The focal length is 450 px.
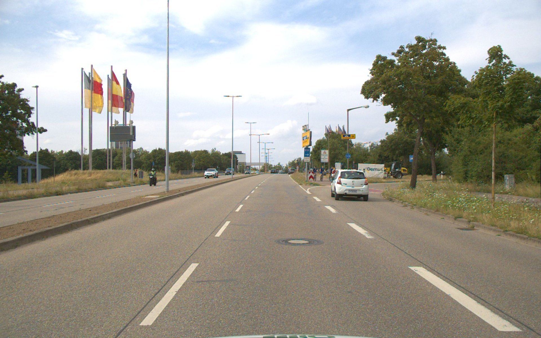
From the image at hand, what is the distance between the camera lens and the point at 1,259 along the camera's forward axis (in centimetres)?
759

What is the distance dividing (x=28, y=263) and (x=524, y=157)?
104ft

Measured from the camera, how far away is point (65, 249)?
841 cm

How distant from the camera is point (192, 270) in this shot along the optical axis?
6.81m

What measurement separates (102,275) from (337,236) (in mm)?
5600

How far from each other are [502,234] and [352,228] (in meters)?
3.63

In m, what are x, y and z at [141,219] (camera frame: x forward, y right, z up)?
(13.49, -3.95, -1.52)

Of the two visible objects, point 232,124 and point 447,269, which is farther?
point 232,124

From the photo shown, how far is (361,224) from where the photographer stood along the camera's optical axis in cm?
1308

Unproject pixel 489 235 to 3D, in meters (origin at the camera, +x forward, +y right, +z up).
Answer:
(10.90, 5.14, -1.59)

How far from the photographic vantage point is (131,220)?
13592 mm

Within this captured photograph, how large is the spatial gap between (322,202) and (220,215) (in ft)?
26.8

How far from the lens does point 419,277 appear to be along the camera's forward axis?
6501 mm

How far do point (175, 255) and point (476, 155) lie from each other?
30290 mm

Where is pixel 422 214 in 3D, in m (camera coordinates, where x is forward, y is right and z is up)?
(16.26, 5.27, -1.65)

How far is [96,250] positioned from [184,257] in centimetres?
187

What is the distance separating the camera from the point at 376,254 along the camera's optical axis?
27.4 ft

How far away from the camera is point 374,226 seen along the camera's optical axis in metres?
12.7

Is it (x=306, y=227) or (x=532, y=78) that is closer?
(x=306, y=227)

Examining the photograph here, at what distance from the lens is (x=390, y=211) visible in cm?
1717

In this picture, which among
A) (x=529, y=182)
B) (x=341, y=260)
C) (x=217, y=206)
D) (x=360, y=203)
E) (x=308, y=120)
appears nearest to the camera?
(x=341, y=260)

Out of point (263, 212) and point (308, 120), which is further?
point (308, 120)

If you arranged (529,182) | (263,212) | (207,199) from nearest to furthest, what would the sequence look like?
(263,212) < (207,199) < (529,182)
